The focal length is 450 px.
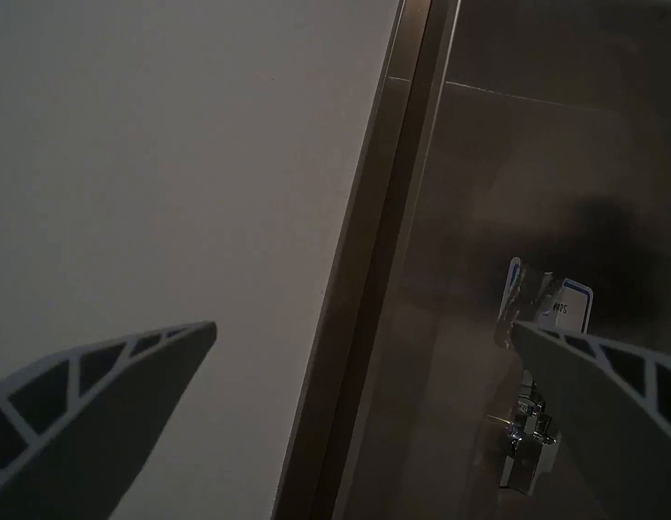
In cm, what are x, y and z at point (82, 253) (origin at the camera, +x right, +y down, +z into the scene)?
(-13.9, -0.2, 24.2)

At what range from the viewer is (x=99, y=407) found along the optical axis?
0.075m

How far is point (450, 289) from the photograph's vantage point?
266 millimetres

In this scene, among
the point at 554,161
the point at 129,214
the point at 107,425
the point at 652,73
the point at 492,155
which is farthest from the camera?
the point at 652,73

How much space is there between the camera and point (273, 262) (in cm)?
28.1

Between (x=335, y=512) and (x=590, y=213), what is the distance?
0.264m

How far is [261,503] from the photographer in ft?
0.913

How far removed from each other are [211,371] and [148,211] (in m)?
0.100

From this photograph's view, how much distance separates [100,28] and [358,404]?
0.264 metres

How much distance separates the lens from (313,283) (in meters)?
0.290

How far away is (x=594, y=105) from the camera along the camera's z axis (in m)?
0.318

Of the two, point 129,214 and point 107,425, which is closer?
point 107,425

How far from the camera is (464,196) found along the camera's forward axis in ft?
0.885

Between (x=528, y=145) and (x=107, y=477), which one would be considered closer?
(x=107, y=477)

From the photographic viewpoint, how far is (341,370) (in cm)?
29.0

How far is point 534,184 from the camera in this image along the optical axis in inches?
11.49

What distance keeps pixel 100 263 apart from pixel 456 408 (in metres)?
0.222

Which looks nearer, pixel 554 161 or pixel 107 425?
pixel 107 425

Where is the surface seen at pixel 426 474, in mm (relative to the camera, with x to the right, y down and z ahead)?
(53, 127, 262)

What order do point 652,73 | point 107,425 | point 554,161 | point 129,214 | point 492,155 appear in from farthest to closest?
point 652,73 → point 554,161 → point 492,155 → point 129,214 → point 107,425

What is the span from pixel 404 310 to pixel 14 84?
0.836ft

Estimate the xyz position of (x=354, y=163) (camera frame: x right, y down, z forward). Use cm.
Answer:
(1.3, -6.5, 30.1)

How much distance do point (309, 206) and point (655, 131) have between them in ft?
1.029
